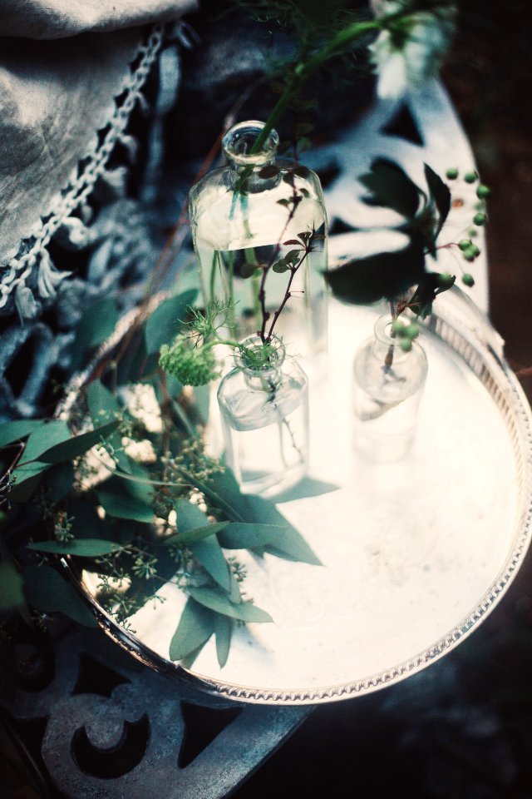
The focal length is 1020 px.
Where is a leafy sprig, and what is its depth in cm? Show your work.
Location: (417, 246)
Edge pixels: (387, 300), (429, 166)
Apparent size = sqrt((429 - 387)^2 + (300 - 166)^2) = 140 px
Real size: about 7.7 cm
Depth = focal length * real size / apparent size = 1020 * 7.7 / 140 = 56.1 cm
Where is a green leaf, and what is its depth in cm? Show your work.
Location: (377, 275)
Edge pixels: (332, 289), (424, 261)
Apparent size = sqrt((424 - 332)^2 + (289 - 261)^2) = 96 px
Real size: about 5.2 cm
Depth = focal length * real size / apparent size = 1020 * 5.2 / 96 = 55.2 cm
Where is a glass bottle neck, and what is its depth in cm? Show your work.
Location: (250, 159)
Edge pixels: (241, 122), (261, 191)
Apparent size = sqrt((261 - 241)^2 + (191 - 122)^2) = 72 px
Real size: about 4.4 cm
Depth = focal length * real size / apparent size = 1020 * 4.4 / 72 = 62.3 cm
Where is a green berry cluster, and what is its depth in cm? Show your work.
Location: (476, 220)
Edge pixels: (471, 285), (473, 171)
Apparent size = sqrt((473 - 471)^2 + (285 - 171)^2) = 114 px
Real size: about 6.7 cm
Depth = focal length * real size / apparent size = 1020 * 6.7 / 114 = 59.9 cm
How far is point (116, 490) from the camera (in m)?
0.68
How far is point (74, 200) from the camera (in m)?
0.72
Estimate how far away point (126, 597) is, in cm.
66.8
